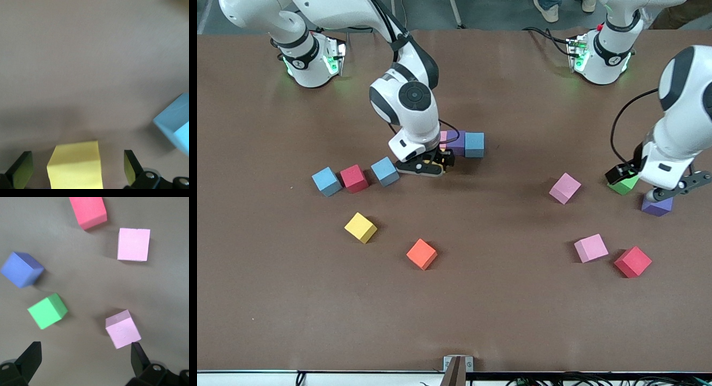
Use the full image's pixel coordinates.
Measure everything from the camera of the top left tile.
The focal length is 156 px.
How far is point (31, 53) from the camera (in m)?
0.221
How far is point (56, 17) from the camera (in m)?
0.216
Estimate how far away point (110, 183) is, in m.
0.240
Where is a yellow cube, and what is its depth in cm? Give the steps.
Location: (75, 165)
Edges: (47, 171), (101, 166)
Size in pixels = sqrt((101 - 47)^2 + (171 - 166)^2) = 54 px
Real size ≈ 6.1 cm
Distance = focal length * real size / size in pixels = 156 * 6.1 / 54 = 17.6 cm
